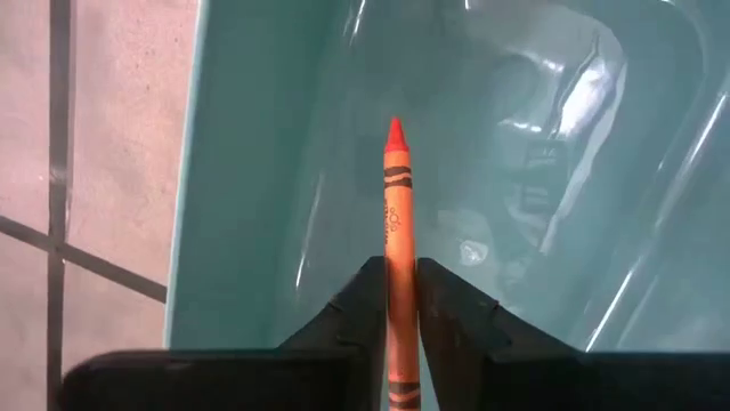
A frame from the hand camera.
Q: Report the horizontal and vertical correction that brings the gripper in line with the orange-red crayon.
A: left: 0.3 centimeters, up: 1.0 centimeters
